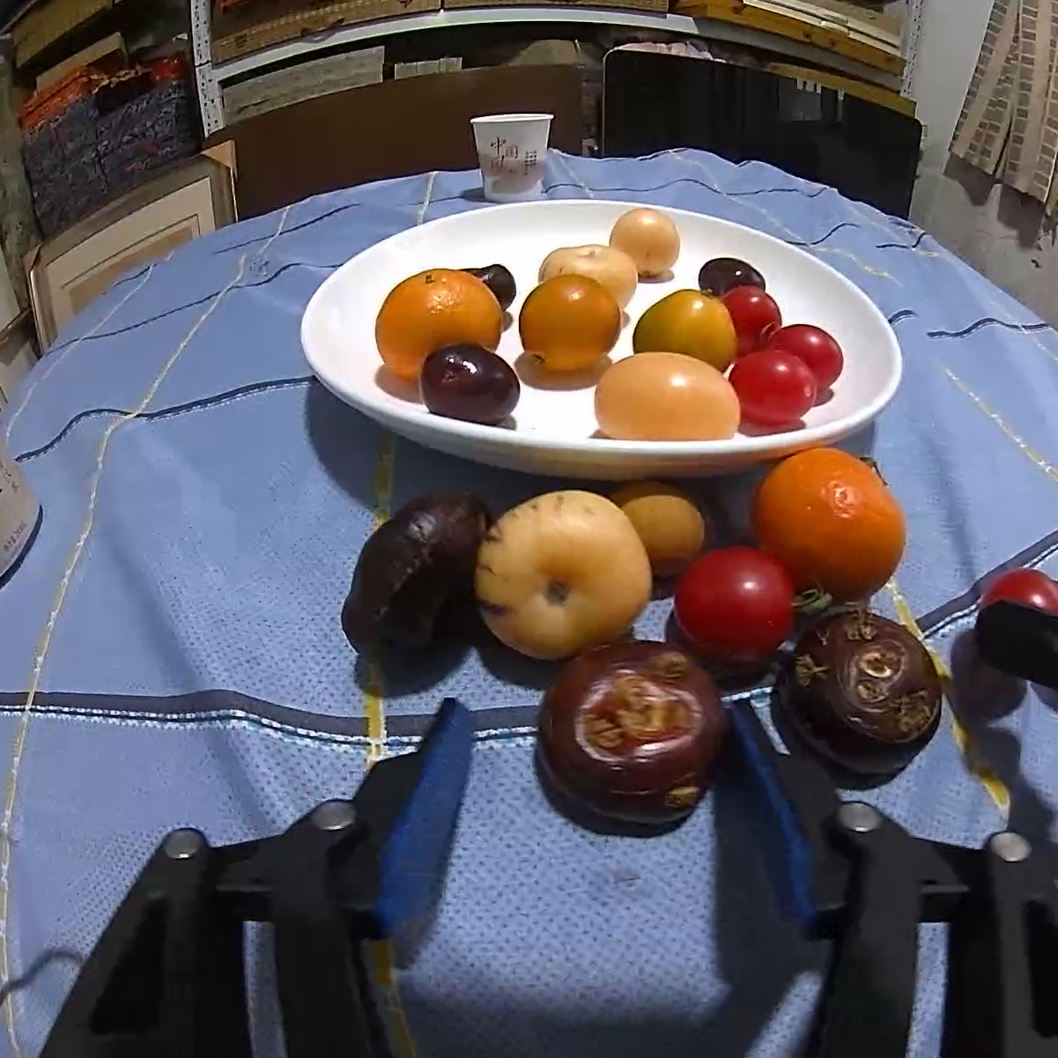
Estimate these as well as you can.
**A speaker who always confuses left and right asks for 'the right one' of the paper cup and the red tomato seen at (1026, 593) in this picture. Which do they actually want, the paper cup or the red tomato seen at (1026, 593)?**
The paper cup.

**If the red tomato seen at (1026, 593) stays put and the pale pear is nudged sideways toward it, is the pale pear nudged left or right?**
Right.

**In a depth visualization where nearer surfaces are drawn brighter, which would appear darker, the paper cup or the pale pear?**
The paper cup.

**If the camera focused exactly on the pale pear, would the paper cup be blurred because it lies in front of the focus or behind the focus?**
Behind the focus.

